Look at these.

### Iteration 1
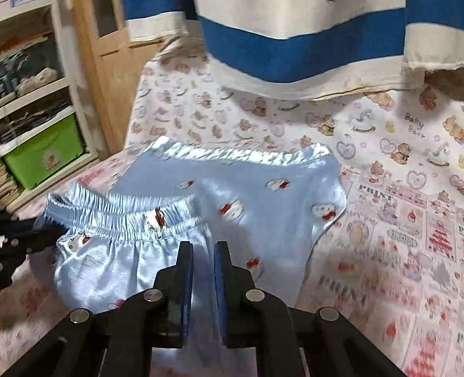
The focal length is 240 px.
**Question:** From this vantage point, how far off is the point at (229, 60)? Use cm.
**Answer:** 30.5

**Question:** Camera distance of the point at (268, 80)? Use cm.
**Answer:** 28.8

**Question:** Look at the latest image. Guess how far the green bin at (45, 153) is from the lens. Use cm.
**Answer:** 91.6


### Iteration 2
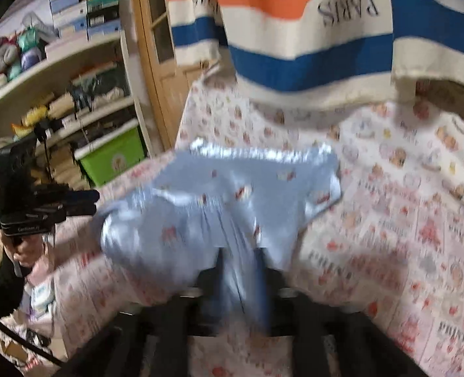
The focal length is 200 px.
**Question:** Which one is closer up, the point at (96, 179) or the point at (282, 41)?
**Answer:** point at (282, 41)

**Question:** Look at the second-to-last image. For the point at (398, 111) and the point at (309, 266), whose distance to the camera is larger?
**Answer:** point at (398, 111)

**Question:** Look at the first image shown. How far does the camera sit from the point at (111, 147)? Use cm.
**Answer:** 128.1

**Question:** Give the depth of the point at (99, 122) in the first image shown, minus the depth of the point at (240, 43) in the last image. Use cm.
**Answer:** 90.0

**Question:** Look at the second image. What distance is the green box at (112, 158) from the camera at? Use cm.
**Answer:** 108.1

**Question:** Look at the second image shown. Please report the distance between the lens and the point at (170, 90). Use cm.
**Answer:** 104.2

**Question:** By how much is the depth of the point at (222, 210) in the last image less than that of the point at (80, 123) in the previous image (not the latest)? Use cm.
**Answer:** 79.4

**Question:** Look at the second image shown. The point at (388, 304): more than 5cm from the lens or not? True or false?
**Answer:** true

